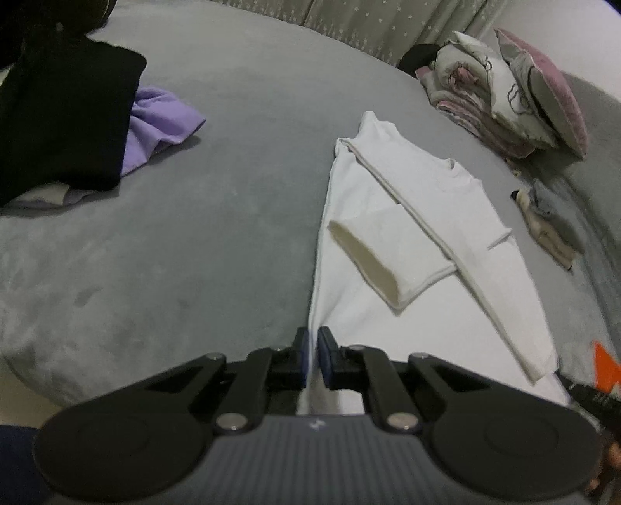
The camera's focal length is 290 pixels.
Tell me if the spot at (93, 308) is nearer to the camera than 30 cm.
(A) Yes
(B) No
(A) Yes
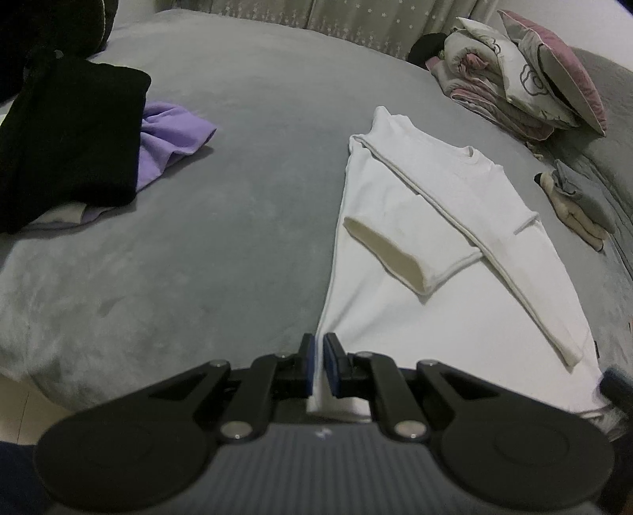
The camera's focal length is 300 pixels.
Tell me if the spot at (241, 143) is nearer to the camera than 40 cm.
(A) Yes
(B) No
(A) Yes
